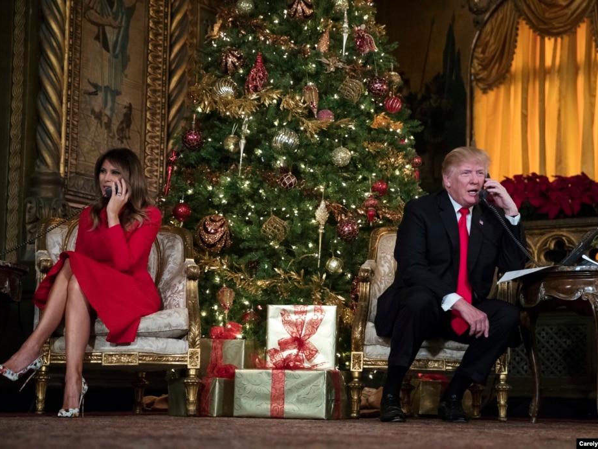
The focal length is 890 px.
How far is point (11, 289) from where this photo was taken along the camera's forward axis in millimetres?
4690

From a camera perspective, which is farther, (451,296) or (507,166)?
(507,166)

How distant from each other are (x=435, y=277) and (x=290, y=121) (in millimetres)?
2053

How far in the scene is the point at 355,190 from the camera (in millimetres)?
5591

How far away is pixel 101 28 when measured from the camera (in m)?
6.68

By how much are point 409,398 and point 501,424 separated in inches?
37.4

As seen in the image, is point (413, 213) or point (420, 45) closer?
point (413, 213)

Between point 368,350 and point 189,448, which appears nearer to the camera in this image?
point 189,448

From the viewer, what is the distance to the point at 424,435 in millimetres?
2834

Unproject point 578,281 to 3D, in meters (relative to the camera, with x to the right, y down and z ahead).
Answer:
(1.23, 0.25, 3.91)

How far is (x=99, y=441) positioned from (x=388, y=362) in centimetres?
184

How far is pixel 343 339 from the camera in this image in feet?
17.8

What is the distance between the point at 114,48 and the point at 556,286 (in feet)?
13.6

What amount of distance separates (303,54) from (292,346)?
7.20ft

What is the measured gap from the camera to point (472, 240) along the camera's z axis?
414 centimetres

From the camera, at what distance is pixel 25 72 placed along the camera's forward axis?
6072mm

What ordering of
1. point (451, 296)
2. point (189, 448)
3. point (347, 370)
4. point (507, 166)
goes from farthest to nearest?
point (507, 166) > point (347, 370) > point (451, 296) > point (189, 448)

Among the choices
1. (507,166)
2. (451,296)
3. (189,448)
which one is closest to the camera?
(189,448)

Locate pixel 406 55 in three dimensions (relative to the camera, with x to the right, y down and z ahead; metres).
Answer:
(1.11, -1.74, 9.17)

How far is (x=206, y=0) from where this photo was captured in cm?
746

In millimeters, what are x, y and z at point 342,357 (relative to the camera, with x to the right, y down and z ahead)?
(260, 801, 5381)

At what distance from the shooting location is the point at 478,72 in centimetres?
873

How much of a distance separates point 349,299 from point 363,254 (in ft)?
0.94
